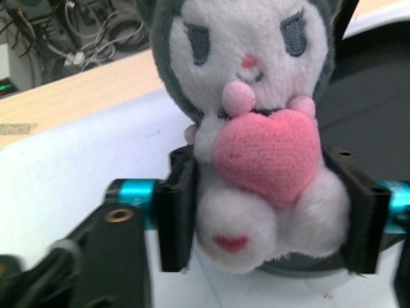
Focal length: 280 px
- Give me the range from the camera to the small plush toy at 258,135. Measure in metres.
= 0.059
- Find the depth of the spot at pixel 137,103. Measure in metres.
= 0.258
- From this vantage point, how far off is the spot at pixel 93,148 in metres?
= 0.237
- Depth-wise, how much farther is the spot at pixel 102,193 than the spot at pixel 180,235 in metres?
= 0.140
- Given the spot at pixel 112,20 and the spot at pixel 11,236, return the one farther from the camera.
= spot at pixel 112,20
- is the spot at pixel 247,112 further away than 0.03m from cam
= Yes
